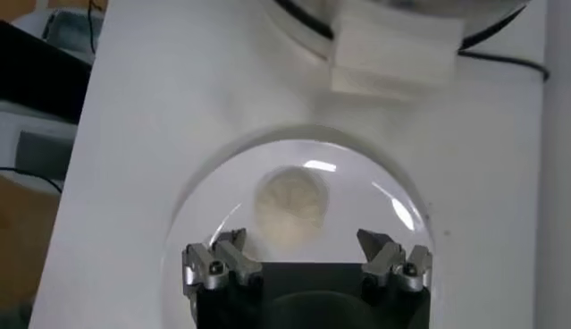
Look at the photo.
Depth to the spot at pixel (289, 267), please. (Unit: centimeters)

16.2

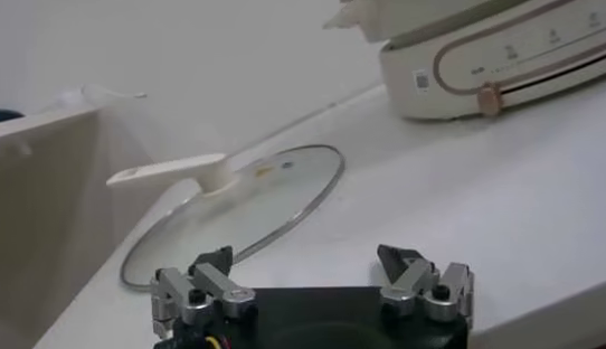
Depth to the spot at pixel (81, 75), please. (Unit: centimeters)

70.1

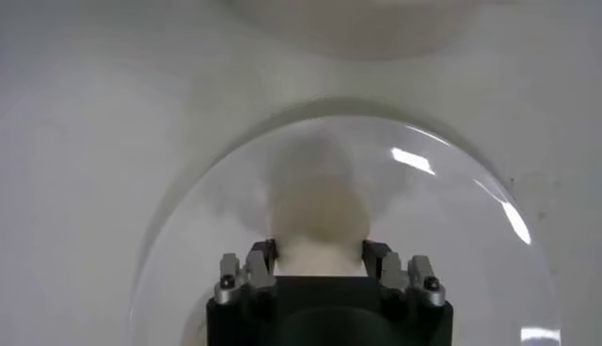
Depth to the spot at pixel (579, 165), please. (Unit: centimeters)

27.9

